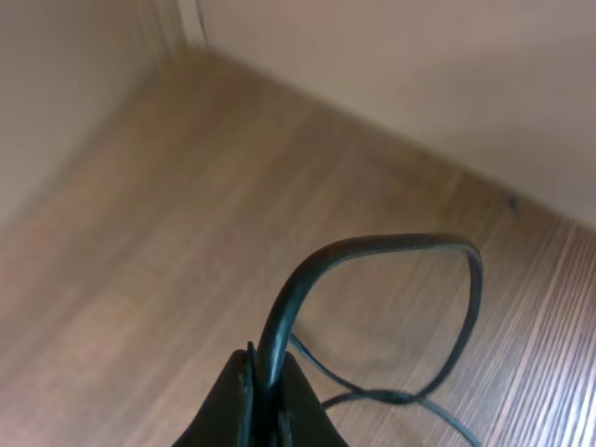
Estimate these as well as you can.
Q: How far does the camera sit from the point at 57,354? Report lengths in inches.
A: 14.7 inches or so.
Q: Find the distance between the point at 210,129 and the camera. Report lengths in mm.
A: The camera is 487 millimeters from the point at 210,129.
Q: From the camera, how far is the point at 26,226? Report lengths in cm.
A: The depth is 42.9 centimeters.
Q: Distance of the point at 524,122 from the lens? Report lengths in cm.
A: 36.9 centimeters.
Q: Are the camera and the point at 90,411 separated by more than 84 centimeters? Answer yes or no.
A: no
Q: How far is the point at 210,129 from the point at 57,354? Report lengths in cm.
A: That's roughly 29.7 centimeters.
